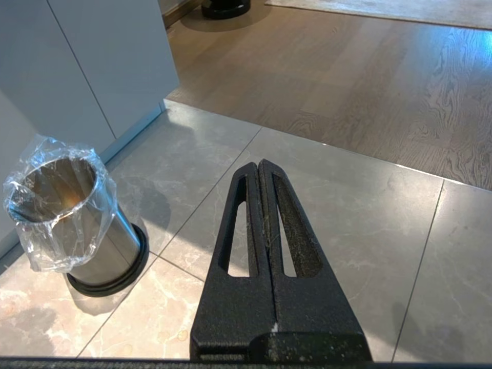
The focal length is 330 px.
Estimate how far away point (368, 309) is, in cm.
71.8
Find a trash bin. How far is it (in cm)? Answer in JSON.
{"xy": [83, 242], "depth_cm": 65.6}
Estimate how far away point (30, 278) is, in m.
0.880
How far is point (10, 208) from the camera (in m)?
0.670
